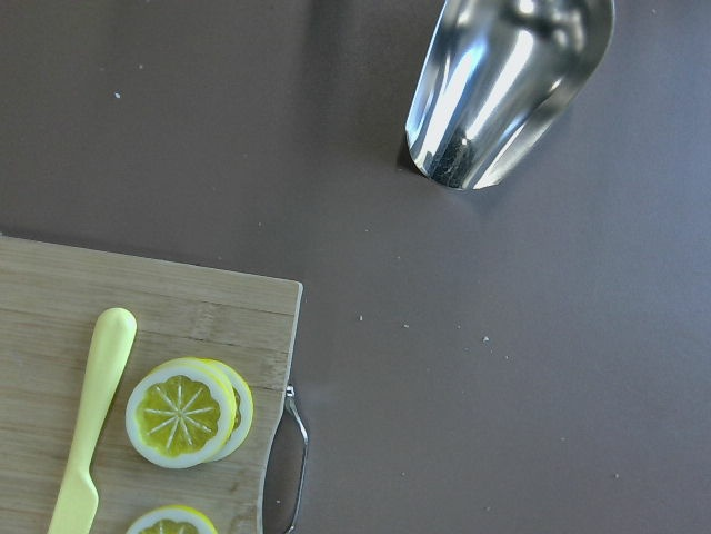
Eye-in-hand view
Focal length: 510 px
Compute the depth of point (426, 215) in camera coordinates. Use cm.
32.9 centimeters
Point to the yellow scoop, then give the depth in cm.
not in frame
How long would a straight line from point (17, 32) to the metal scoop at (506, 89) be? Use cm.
30.6 centimeters
